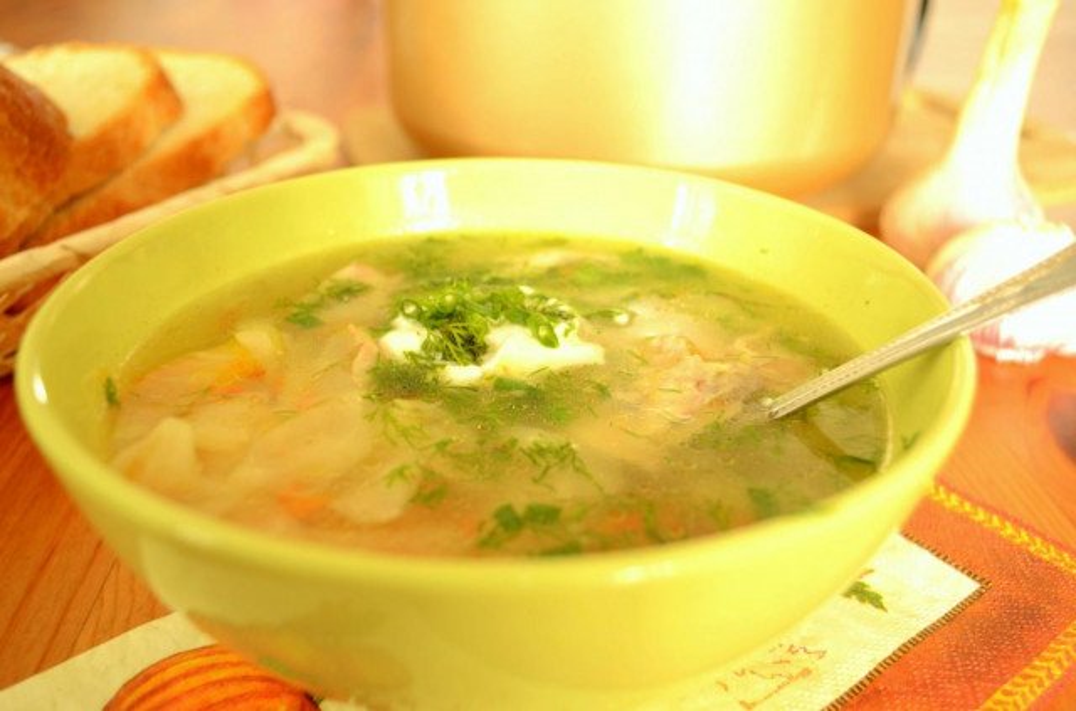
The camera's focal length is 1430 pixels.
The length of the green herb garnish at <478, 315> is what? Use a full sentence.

The maximum extent of the green herb garnish at <478, 315> is roughly 0.037m.

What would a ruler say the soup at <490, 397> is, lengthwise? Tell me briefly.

The length of the soup at <490, 397> is about 0.157m.

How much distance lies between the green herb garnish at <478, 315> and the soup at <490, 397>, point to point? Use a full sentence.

Taking depth into account, the green herb garnish at <478, 315> and the soup at <490, 397> are 0.024m apart.

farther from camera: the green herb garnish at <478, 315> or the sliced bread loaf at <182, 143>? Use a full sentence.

Checking the green herb garnish at <478, 315> against the sliced bread loaf at <182, 143>, the farther from the camera turns out to be the sliced bread loaf.

